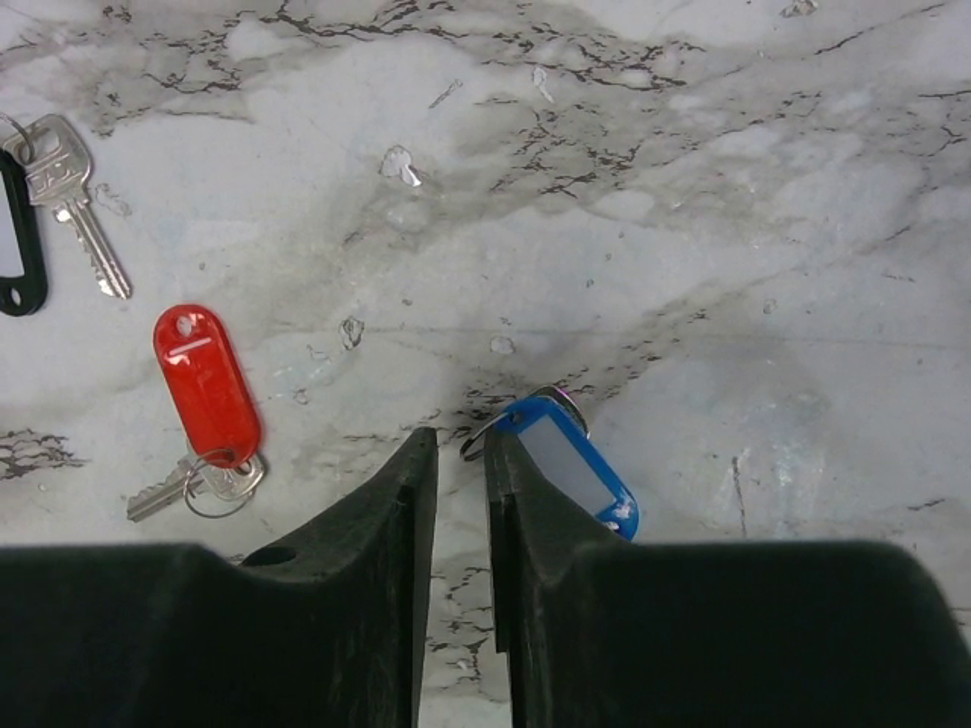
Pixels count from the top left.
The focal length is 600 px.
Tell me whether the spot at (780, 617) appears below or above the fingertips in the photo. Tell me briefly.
In the photo, the spot at (780, 617) is below the fingertips.

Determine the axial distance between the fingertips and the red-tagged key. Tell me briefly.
Looks like 2.5 centimeters.

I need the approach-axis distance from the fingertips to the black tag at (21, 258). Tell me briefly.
5.4 centimeters more.

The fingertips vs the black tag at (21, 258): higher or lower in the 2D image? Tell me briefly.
In the 2D image, the fingertips appear lower than the black tag at (21, 258).

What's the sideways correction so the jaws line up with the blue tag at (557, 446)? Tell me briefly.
Looks like 2.5 centimeters to the right.

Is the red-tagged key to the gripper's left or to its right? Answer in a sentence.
I'm going with left.

